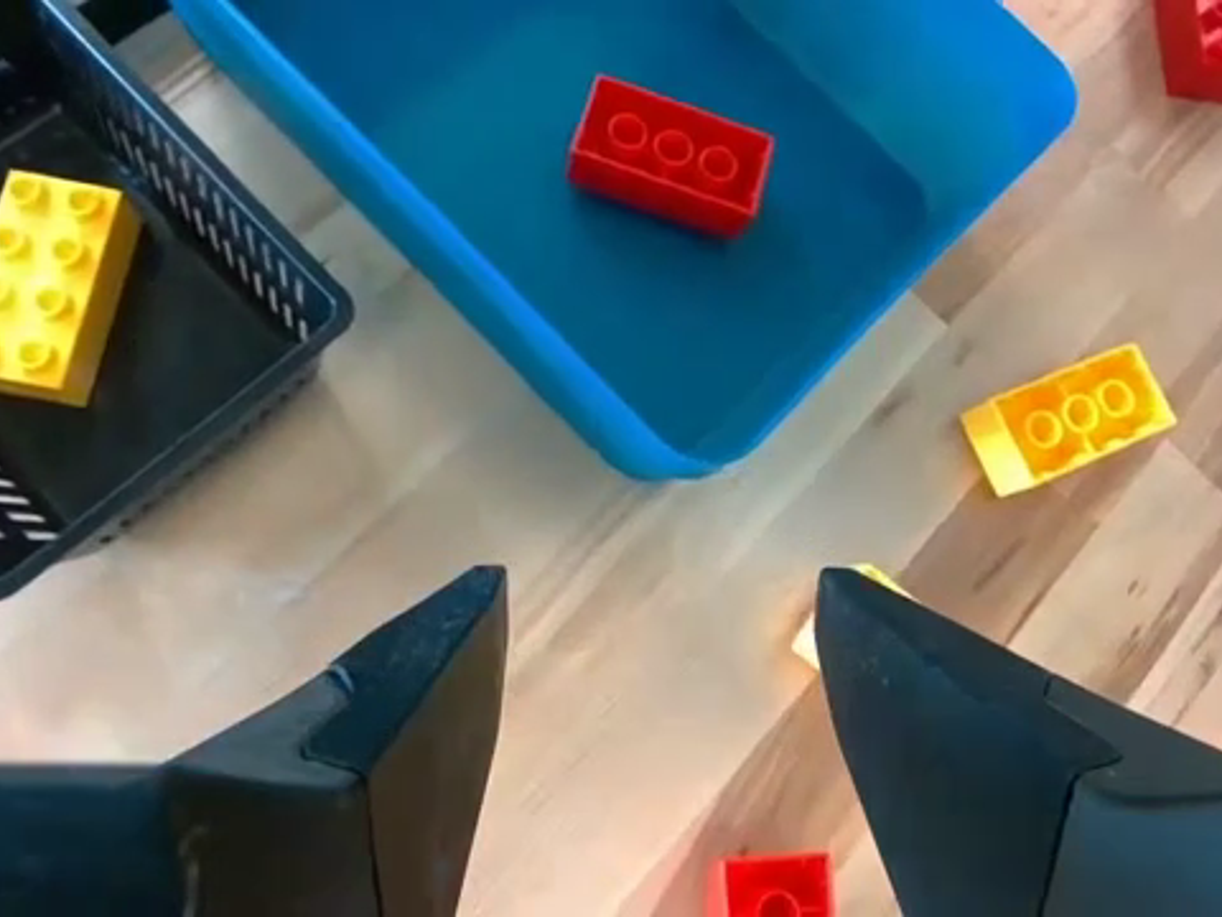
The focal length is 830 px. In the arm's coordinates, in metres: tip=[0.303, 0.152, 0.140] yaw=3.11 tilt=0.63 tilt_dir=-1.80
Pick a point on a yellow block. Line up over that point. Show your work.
Yellow block: pixel (62, 240)
Where the gripper would land: (565, 659)
Gap right in the image ≈ -0.153 m
Gap up in the image ≈ 0.116 m
Image right, in the arm's axes = (cos(yaw), sin(yaw)) = (cos(3.11), sin(3.11)) = (-1.000, 0.032)
Image up, in the arm's axes = (-sin(yaw), cos(yaw)) = (-0.032, -1.000)
Move = gap right × image right + gap up × image up = -0.153 × (-1.000, 0.032) + 0.116 × (-0.032, -1.000) = (0.149, -0.121) m
New position = tip + move = (0.303, 0.152) + (0.149, -0.121) = (0.452, 0.031) m
Length of the move = √(0.149² + (-0.121)²) = 0.192 m
Lined up to begin with (within 0.02 m)? 0.192 ≥ 0.02, so no
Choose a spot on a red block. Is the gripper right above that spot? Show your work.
Red block: pixel (665, 156)
Where the gripper would land: (565, 659)
Gap right in the image ≈ 0.031 m
Gap up in the image ≈ 0.170 m
Image right, in the arm's axes = (cos(yaw), sin(yaw)) = (cos(3.11), sin(3.11)) = (-1.000, 0.032)
Image up, in the arm's axes = (-sin(yaw), cos(yaw)) = (-0.032, -1.000)
Move = gap right × image right + gap up × image up = 0.031 × (-1.000, 0.032) + 0.170 × (-0.032, -1.000) = (-0.036, -0.169) m
New position = tip + move = (0.303, 0.152) + (-0.036, -0.169) = (0.267, -0.017) m
Length of the move = √((-0.036)² + (-0.169)²) = 0.173 m
Lined up (within 0.02 m)? 0.173 ≥ 0.02, so no
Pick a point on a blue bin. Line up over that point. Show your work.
Blue bin: pixel (665, 329)
Where the gripper would land: (565, 659)
Gap right in the image ≈ 0.033 m
Gap up in the image ≈ 0.113 m
Image right, in the arm's axes = (cos(yaw), sin(yaw)) = (cos(3.11), sin(3.11)) = (-1.000, 0.032)
Image up, in the arm's axes = (-sin(yaw), cos(yaw)) = (-0.032, -1.000)
Move = gap right × image right + gap up × image up = 0.033 × (-1.000, 0.032) + 0.113 × (-0.032, -1.000) = (-0.037, -0.112) m
New position = tip + move = (0.303, 0.152) + (-0.037, -0.112) = (0.266, 0.040) m
Length of the move = √((-0.037)² + (-0.112)²) = 0.118 m
Lined up to begin with (within 0.02 m)? 0.118 ≥ 0.02, so no
